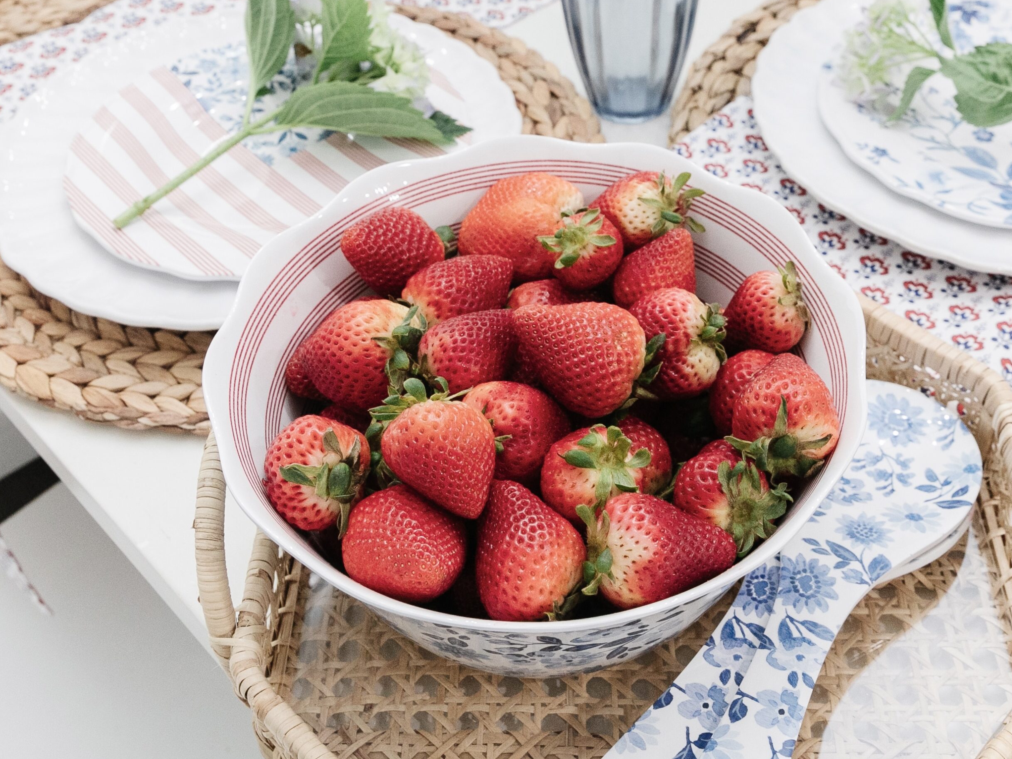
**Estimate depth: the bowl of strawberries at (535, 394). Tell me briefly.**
From the lens, the bowl of strawberries at (535, 394) is about 23.2 in away.

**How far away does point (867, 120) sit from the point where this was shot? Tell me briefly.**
The camera sees point (867, 120) at a depth of 33.4 in.

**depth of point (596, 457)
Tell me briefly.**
The z-distance from the camera to point (596, 457) is 22.1 in.

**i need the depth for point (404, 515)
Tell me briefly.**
The distance between the lens and point (404, 515) is 21.9 in.

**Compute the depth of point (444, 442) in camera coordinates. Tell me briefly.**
Relative to the camera, point (444, 442) sits at a depth of 21.6 in.

